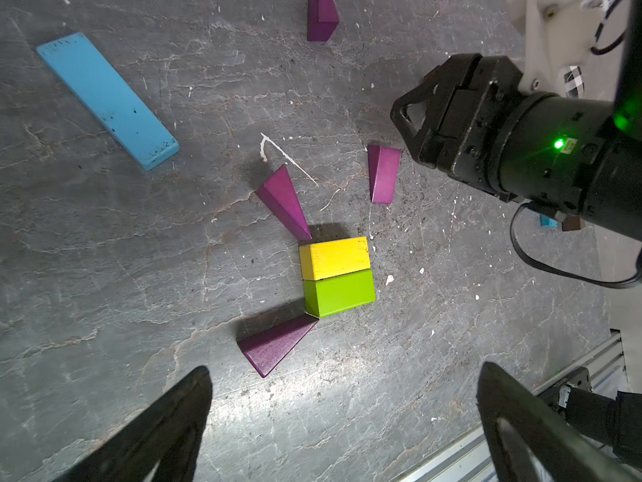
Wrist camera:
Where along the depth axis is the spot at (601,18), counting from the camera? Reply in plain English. That's 0.13 meters.
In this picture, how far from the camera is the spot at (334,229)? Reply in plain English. It's about 0.27 meters away.
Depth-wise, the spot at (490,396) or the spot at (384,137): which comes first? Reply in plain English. It looks like the spot at (490,396) is nearer.
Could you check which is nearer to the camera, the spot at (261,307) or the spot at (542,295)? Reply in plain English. the spot at (261,307)
